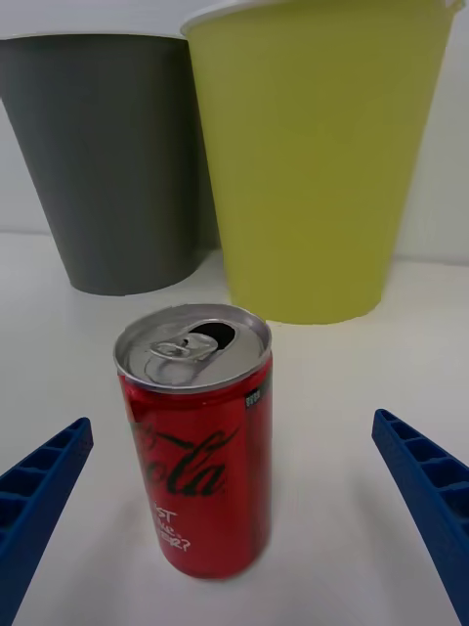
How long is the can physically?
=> 4.3 inches
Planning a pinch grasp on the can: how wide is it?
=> 1.9 inches
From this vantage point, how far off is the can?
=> 4.5 inches
